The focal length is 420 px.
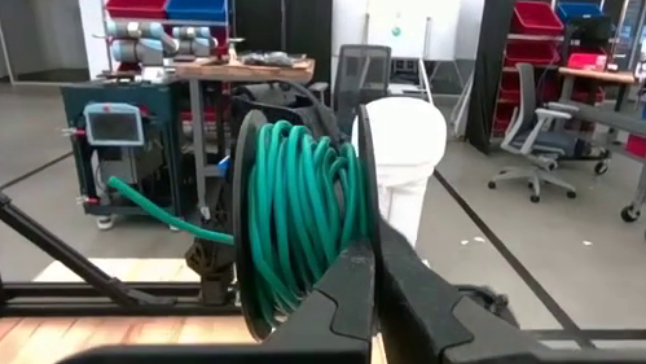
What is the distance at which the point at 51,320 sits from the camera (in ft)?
2.233

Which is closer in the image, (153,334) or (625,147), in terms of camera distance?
(153,334)

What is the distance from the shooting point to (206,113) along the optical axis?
290.1cm

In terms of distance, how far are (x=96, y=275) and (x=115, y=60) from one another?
2064 millimetres

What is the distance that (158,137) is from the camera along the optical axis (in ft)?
8.224

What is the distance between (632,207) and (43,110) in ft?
20.840

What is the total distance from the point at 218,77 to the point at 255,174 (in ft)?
7.680

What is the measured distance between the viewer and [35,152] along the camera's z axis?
3998 mm

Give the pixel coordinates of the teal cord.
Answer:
(295, 209)

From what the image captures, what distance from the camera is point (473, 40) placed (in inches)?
190.05

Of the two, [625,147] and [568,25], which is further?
[568,25]

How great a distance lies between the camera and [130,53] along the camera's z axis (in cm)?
232.5

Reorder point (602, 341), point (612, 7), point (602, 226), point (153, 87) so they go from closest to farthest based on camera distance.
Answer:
point (602, 341) → point (153, 87) → point (602, 226) → point (612, 7)

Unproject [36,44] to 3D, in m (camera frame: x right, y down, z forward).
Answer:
(-3.603, -1.729, 5.363)

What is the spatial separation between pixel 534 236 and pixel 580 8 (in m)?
2.795

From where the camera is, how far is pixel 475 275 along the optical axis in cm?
224.6

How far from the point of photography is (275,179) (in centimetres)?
11.7

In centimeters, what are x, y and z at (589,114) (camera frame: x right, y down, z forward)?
(206.8, -52.2, 317.3)
